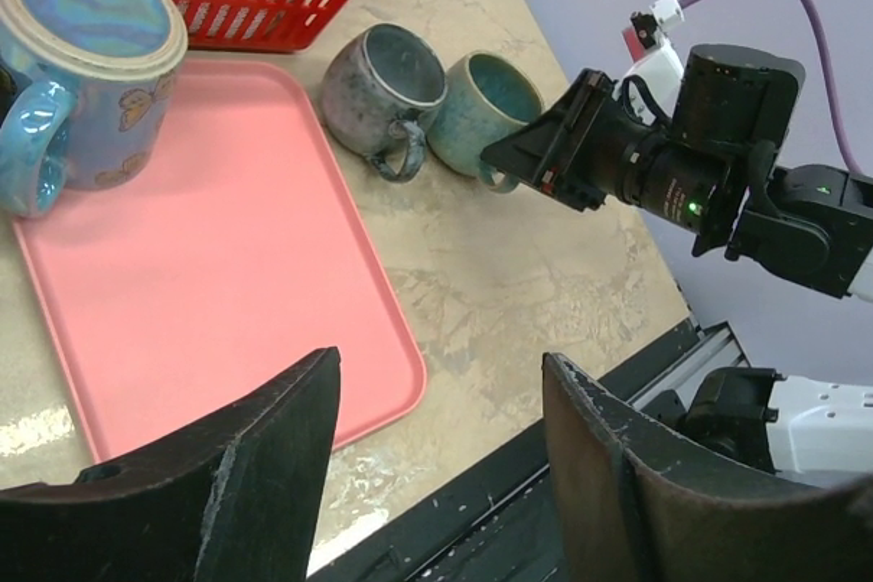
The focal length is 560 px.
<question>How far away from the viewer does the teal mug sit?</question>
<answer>19.2 inches</answer>
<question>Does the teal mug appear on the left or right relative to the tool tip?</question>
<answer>right</answer>
